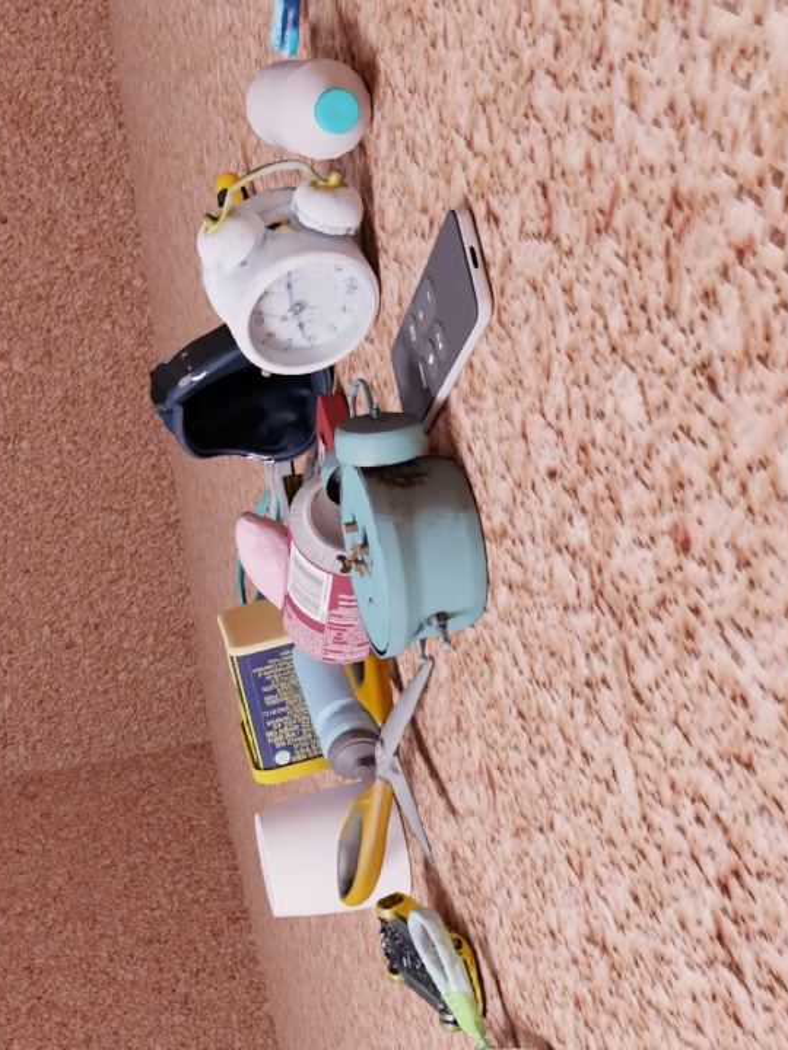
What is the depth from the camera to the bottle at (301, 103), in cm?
63.9
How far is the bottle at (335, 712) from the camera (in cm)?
89.7
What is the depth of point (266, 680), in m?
0.987
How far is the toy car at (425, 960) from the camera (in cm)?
73.4
